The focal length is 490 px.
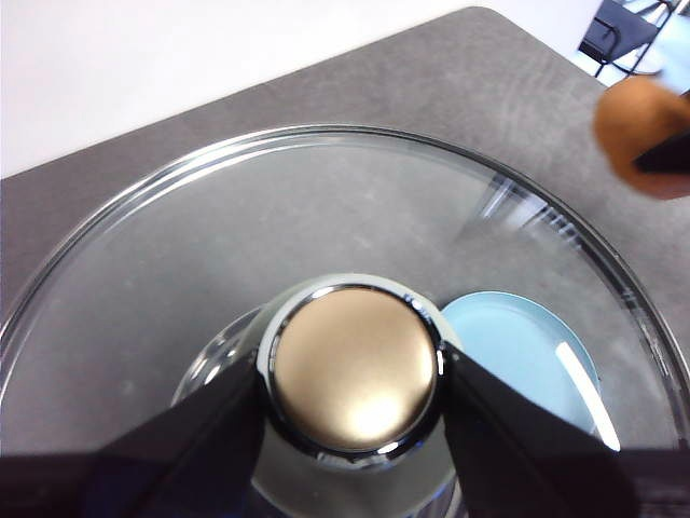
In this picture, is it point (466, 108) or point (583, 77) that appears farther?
point (583, 77)

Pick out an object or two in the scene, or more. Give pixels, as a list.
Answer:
- glass lid (163, 271)

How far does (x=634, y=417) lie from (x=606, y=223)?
0.29m

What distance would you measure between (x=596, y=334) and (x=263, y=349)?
601mm

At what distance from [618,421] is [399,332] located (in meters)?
0.55

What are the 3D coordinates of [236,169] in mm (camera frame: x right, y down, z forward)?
(-50, -39, 212)

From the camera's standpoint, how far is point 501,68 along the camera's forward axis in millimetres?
917

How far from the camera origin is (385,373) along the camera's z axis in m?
0.10

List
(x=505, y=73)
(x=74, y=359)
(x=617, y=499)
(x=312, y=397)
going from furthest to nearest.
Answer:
(x=505, y=73), (x=74, y=359), (x=312, y=397), (x=617, y=499)

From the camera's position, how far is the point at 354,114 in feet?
2.61

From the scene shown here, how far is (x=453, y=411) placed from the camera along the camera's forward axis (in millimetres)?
110

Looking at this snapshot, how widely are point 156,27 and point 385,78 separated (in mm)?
384

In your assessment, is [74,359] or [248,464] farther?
[74,359]

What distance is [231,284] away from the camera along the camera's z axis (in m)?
0.56

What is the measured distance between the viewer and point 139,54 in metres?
0.64

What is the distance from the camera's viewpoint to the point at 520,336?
58.5 cm

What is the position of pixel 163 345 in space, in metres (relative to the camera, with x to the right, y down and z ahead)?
(-0.197, 0.090, 0.510)

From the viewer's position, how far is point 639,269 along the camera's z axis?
68.3 cm
